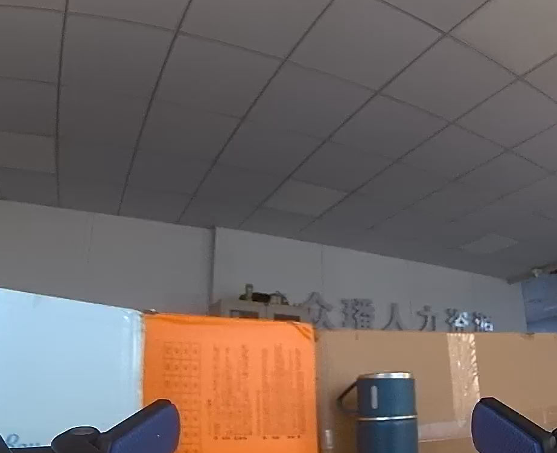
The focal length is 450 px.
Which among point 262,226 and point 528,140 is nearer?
point 528,140

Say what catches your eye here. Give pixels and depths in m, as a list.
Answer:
- orange box (230, 409): 0.442 m
- taped cardboard box (447, 391): 0.513 m
- dark blue vacuum bottle (387, 449): 0.398 m

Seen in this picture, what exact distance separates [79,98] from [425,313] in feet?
13.494

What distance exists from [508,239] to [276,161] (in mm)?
2753

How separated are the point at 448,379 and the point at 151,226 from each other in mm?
3876

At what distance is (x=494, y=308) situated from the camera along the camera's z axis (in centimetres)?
526.9

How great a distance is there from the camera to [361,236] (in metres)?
4.485

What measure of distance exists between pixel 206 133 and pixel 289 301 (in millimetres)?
1988

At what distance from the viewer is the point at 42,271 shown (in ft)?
11.684

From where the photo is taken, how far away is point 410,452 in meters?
0.400

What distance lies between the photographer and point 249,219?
4.194 meters

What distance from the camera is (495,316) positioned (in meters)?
5.224

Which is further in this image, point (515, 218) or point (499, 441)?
point (515, 218)

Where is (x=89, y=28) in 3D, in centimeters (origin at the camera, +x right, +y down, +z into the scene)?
(-97.1, -103.1, 200.0)

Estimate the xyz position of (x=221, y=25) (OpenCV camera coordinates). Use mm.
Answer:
(-295, -997, 2062)

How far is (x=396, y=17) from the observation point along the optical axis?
1.964 meters

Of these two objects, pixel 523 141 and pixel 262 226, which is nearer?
pixel 523 141

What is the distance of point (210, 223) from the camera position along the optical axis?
13.941ft
